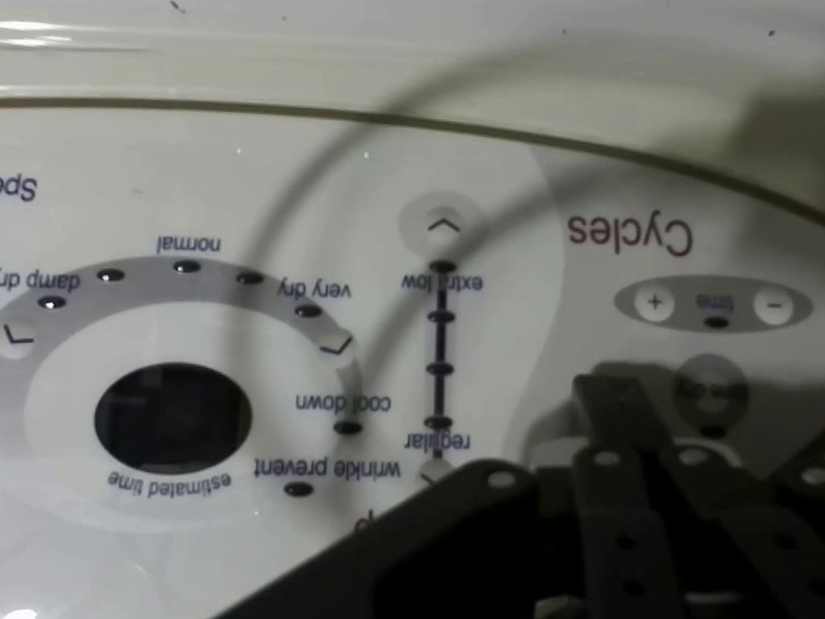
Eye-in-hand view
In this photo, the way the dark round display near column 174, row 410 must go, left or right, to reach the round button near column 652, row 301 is right.
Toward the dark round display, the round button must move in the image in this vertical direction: down.
